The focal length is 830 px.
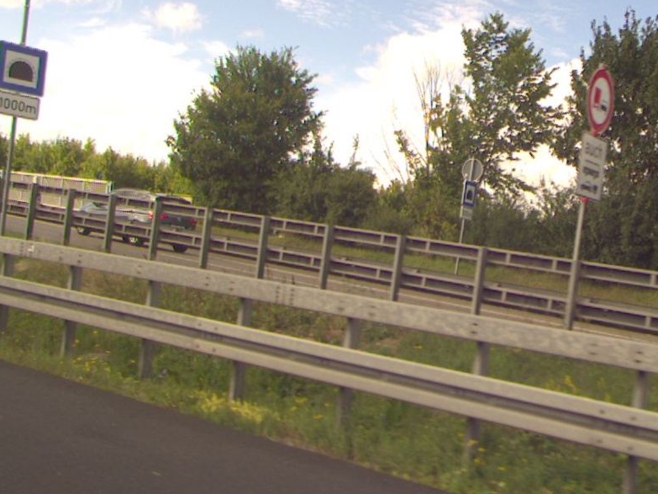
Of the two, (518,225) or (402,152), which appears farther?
(402,152)

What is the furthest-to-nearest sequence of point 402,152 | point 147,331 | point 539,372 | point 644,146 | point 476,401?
point 402,152, point 644,146, point 539,372, point 147,331, point 476,401

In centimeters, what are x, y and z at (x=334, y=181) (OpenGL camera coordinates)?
(32, 255, -3385)

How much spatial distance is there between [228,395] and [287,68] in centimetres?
3231

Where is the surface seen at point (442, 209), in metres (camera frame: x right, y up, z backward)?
(4.13, 1.32, -29.63)

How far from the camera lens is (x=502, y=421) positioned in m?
5.91

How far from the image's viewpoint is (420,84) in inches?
1277

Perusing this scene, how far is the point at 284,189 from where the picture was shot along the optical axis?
35162 mm

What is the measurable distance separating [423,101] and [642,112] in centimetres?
846

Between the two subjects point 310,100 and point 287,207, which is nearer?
point 287,207

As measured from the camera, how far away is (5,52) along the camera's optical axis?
16.4 metres

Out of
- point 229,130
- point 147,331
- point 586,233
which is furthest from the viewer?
point 229,130

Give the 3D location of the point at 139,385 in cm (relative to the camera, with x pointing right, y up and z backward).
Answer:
(-180, -131, -847)

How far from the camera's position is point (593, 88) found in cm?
922

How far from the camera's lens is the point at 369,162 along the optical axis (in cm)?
3508

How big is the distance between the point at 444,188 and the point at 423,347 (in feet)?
70.0

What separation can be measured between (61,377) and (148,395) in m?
1.14

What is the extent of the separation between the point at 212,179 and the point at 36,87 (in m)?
22.7

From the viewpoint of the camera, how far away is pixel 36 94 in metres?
16.7

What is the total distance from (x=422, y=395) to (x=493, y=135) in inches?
950

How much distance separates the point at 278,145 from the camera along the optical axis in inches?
1489

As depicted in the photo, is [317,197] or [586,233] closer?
[586,233]

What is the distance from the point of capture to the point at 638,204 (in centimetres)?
2485
